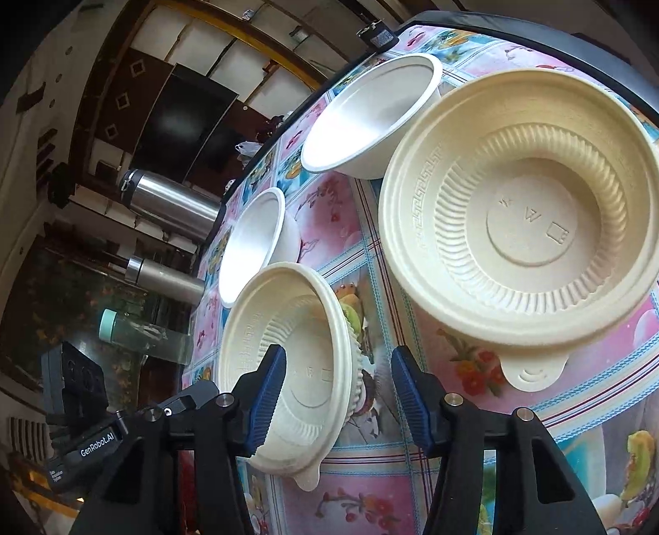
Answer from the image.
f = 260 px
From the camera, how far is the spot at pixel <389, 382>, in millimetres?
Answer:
137 millimetres
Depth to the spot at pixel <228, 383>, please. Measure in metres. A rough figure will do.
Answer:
0.19 metres
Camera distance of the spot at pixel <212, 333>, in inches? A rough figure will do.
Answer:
15 inches
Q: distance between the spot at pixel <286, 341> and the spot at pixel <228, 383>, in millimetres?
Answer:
64 millimetres
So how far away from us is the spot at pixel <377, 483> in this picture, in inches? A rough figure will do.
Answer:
4 inches
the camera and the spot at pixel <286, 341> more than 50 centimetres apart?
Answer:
no
